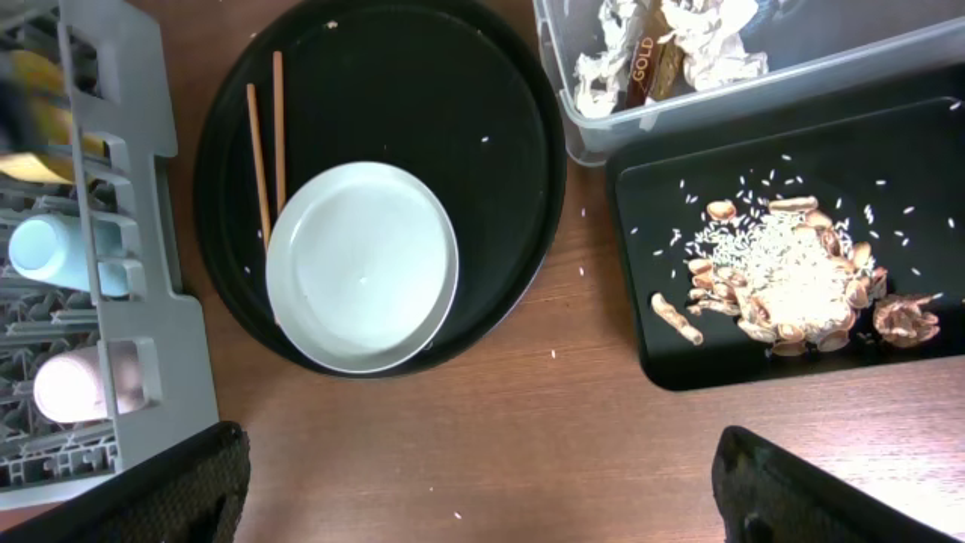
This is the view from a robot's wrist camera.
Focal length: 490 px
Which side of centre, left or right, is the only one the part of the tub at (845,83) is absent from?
left
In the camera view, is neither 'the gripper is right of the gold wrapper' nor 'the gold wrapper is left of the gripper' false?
no
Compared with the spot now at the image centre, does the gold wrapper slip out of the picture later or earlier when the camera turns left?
earlier
